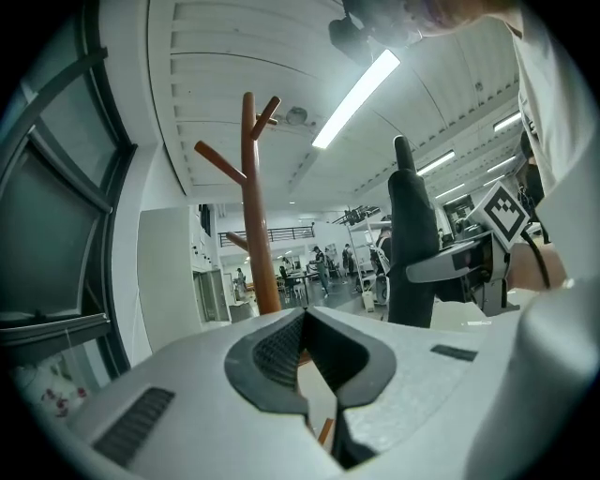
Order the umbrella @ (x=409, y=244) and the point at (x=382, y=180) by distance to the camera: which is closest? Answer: The umbrella @ (x=409, y=244).
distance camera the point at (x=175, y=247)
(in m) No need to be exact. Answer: ~0.79 metres.
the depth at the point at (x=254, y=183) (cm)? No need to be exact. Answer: ~21 centimetres.
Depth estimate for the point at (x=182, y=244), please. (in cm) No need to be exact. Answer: ~82 centimetres.
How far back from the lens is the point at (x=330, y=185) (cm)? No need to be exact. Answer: ~312 centimetres.
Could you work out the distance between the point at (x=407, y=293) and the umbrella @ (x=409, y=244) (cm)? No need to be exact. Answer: ~6 centimetres.
